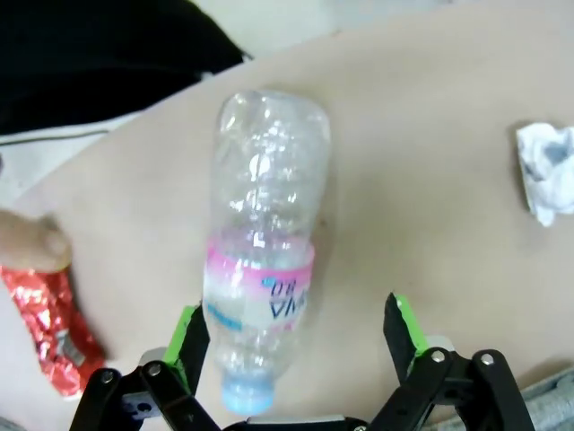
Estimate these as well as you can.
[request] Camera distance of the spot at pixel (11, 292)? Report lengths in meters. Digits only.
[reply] 0.178
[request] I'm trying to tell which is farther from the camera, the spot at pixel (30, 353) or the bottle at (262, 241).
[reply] spot at pixel (30, 353)
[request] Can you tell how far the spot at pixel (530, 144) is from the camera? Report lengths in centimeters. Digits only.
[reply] 13.2
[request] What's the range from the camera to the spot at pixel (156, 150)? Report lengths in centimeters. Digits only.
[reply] 17.8
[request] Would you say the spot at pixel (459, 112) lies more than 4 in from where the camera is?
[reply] yes
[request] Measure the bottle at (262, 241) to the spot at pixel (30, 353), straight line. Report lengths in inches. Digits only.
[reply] 12.4
